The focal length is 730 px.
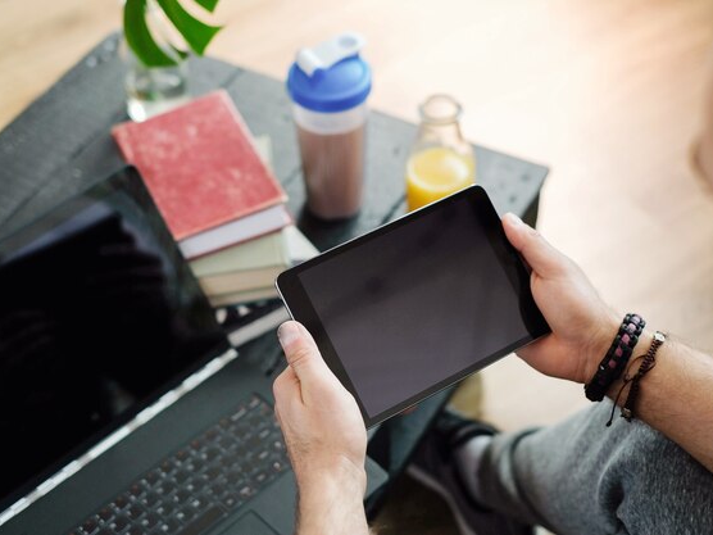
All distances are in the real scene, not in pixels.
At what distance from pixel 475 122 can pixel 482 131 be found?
29mm

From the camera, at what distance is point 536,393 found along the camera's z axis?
1.42 m

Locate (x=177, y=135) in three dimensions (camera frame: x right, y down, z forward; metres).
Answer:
(-0.24, -0.18, 0.98)

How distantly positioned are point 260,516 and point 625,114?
1398 millimetres

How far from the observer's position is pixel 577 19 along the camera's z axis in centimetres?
193

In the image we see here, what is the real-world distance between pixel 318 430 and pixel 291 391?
0.05 meters

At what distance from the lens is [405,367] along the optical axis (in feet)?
2.59

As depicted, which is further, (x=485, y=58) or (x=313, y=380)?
(x=485, y=58)

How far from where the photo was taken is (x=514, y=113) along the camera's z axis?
69.1 inches

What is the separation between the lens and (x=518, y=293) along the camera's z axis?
0.83 metres

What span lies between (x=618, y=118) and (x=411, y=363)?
48.5 inches

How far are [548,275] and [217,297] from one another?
1.33ft

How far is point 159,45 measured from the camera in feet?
3.02

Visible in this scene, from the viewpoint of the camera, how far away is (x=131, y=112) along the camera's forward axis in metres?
1.15

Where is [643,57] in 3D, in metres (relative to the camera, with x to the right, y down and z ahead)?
(0.74, -0.54, 1.88)

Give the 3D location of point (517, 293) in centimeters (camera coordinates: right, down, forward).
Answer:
(18, 3, 82)

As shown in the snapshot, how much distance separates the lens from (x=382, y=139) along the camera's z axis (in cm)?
114

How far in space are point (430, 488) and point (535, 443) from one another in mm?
288

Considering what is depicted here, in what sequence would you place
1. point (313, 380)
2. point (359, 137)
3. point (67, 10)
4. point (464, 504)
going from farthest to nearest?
point (67, 10)
point (464, 504)
point (359, 137)
point (313, 380)

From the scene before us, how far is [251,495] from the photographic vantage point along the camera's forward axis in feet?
2.66

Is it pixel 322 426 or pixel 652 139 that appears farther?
pixel 652 139

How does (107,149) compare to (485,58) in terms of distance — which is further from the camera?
(485,58)

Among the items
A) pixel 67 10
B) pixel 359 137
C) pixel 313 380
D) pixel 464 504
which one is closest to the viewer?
pixel 313 380
